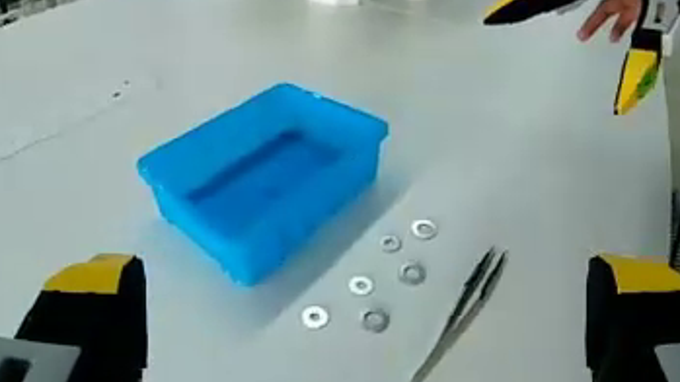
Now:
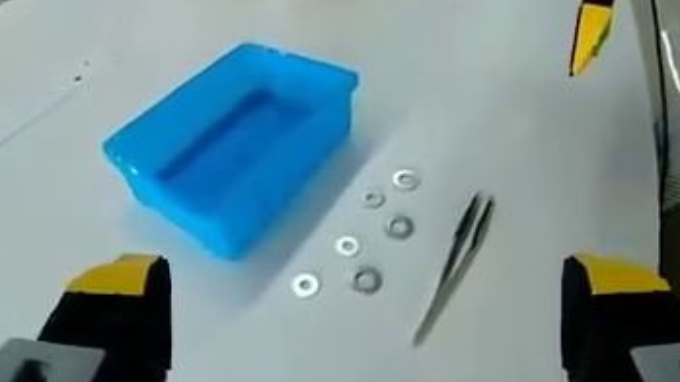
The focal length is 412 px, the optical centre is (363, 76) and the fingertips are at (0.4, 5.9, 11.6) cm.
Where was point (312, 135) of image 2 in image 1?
[338, 177]
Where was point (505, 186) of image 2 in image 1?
[520, 240]
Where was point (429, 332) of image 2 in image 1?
[428, 374]
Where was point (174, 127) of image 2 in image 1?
[207, 153]
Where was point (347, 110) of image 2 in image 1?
[375, 157]
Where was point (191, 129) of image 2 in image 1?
[223, 157]
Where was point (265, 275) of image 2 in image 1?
[278, 304]
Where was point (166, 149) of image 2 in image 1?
[197, 173]
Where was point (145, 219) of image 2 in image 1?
[168, 235]
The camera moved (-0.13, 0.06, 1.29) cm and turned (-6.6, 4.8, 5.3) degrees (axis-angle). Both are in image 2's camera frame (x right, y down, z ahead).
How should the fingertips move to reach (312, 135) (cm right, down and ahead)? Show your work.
Same point in image 1: (338, 177)
Lens distortion: small
Corrected for the turn = (338, 177) rotated by (6.6, -4.8, -5.3) degrees = (311, 132)
Parallax in y = 132 - 135 = -3 px, too small to triangulate
Depth: about 27.8 cm
Right of the camera = (x - centre x) * depth / focal length = (312 - 363) * 27.8 / 412 = -3.4 cm
Down from the camera = (y - centre y) * depth / focal length = (135 - 76) * 27.8 / 412 = 4.0 cm
From the fingertips = (right, down, depth) - fingertips = (-3.4, 4.0, 27.8) - (0.4, 5.9, 11.6) = (-3.8, -1.9, 16.2) cm
Would closing now pinch that exact spot? no
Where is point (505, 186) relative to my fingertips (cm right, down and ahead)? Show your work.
Same point in image 1: (520, 240)
Lens distortion: too large to triangulate
Depth: about 28.4 cm
Right of the camera: about 10.5 cm
Down from the camera: about 8.1 cm
From the fingertips = (right, down, depth) - fingertips = (10.5, 8.1, 28.4) - (0.4, 5.9, 11.6) = (10.1, 2.2, 16.8) cm
Would closing now pinch that exact spot? no
